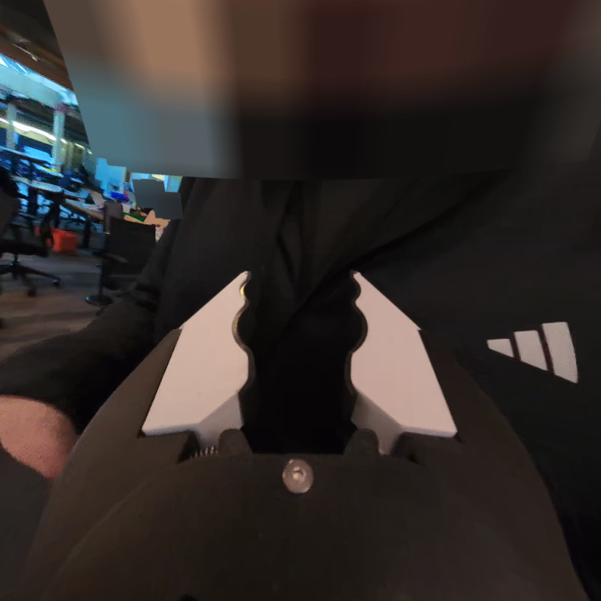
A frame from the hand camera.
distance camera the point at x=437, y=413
6.4 cm

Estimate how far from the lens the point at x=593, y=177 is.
12.6 cm

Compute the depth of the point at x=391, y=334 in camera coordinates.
8.9 cm

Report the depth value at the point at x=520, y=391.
12.1 cm

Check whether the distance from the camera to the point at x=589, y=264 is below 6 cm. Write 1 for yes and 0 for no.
0

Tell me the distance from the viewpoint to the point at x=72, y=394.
16.0 cm

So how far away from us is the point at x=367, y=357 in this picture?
8.0 cm

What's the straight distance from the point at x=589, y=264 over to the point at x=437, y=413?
12.7 cm

